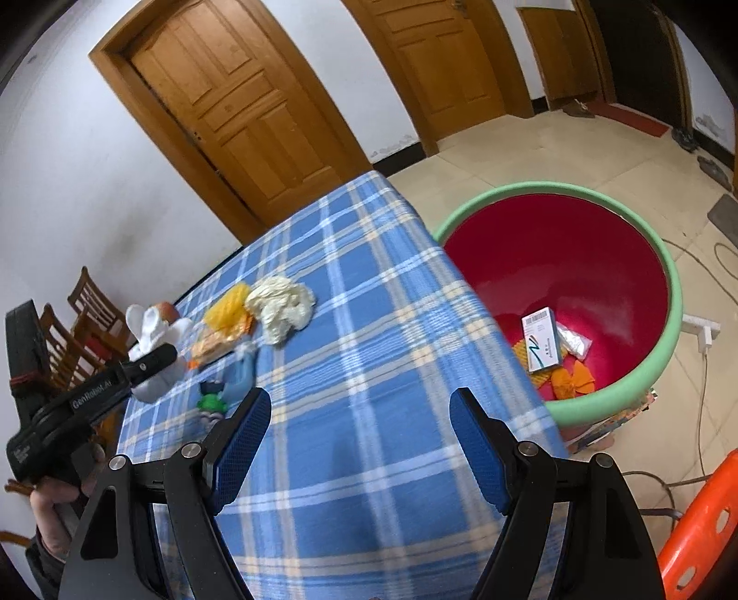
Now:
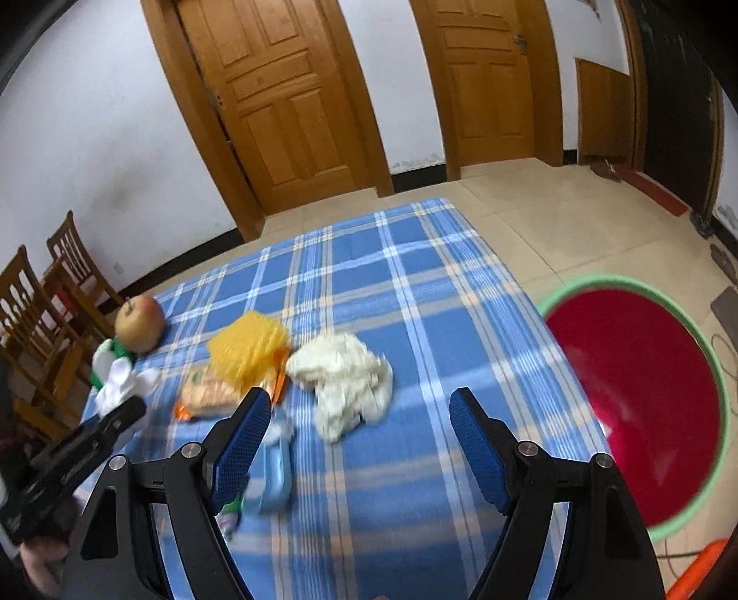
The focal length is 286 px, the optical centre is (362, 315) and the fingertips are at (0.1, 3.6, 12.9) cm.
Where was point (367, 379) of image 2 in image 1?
[287, 296]
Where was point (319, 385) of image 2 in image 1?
[261, 309]
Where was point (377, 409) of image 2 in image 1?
[299, 317]
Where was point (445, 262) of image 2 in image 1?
[360, 217]
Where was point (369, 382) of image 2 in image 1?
[289, 298]
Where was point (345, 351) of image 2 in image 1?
[273, 283]
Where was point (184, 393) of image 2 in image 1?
[192, 351]
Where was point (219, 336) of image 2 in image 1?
[213, 307]
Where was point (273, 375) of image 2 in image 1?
[244, 318]
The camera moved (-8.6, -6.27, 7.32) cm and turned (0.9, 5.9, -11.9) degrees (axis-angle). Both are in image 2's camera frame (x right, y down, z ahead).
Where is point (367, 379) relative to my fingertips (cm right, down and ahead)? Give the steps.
Same point in image 1: (287, 296)
Lens distortion: small
Without the rotation = (287, 296) rotated by (-0.9, -5.9, 11.9) degrees = (260, 281)
Disparity in x = 260 - 367 = -107 px
Pixels from centre = 260 - 362 = -102 px
Depth = (focal length * move right - pixels from centre * move ahead) / disparity = (286 * (-8.6) - (-102) * 7.32) / (-107) = (-2459.6 - (-746.64)) / (-107) = -1712.96 / (-107) = 16.0 cm
Right of the camera = (x - centre x) * depth / focal length = (367 - 362) * 16.0 / 286 = 0.3 cm
Down from the camera = (y - centre y) * depth / focal length = (379 - 315) * 16.0 / 286 = 3.6 cm
Offset = (right, down, depth) - fingertips = (0.3, 3.6, 16.0) - (0.1, 3.6, 12.9) = (0.2, 0.0, 3.1) cm
Between the fingers? no
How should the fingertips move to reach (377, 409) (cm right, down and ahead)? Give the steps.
Same point in image 1: (299, 317)
Lens distortion: small
Without the rotation = (299, 317) rotated by (-0.9, -5.9, 11.9) degrees = (268, 305)
Disparity in x = 268 - 377 = -109 px
Pixels from centre = 268 - 362 = -94 px
Depth = (focal length * move right - pixels from centre * move ahead) / disparity = (286 * (-8.6) - (-94) * 7.32) / (-109) = (-2459.6 - (-688.08)) / (-109) = -1771.52 / (-109) = 16.3 cm
Right of the camera ≈ 0.8 cm
Down from the camera ≈ 5.5 cm
Offset = (right, down, depth) - fingertips = (0.8, 5.5, 16.3) - (0.1, 3.6, 12.9) = (0.7, 1.9, 3.4) cm
Between the fingers? no
